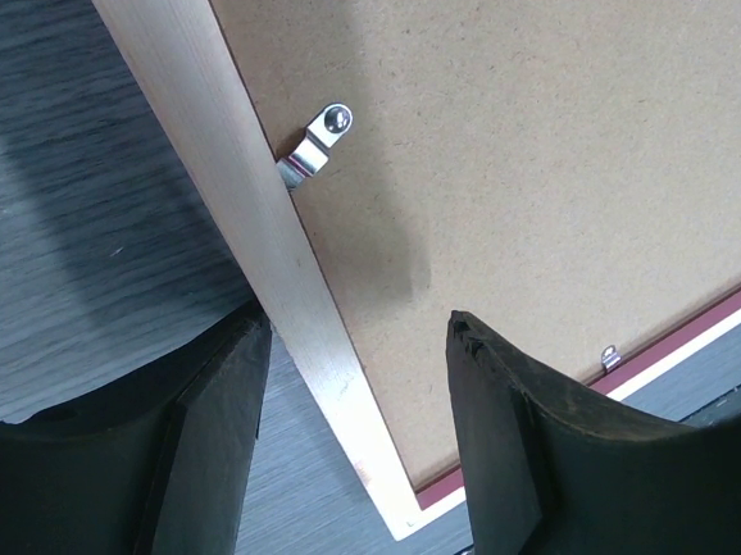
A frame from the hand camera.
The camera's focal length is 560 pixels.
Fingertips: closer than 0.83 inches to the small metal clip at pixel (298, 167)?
no
